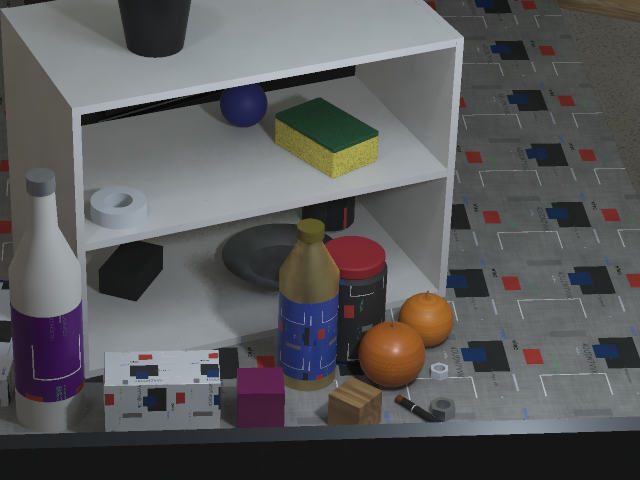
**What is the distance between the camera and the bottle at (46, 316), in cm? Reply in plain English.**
That's 224 centimeters.

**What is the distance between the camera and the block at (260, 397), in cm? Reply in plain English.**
That's 231 centimeters.

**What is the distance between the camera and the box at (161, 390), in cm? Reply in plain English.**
That's 227 centimeters.

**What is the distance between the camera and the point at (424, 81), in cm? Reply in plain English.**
That's 248 centimeters.

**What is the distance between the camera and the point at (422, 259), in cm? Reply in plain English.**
That's 259 centimeters.

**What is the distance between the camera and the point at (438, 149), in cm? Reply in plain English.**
That's 248 centimeters.

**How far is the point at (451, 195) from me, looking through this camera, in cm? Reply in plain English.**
Its depth is about 249 centimeters.

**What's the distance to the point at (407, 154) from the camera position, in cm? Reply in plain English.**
The point at (407, 154) sits about 250 centimeters away.

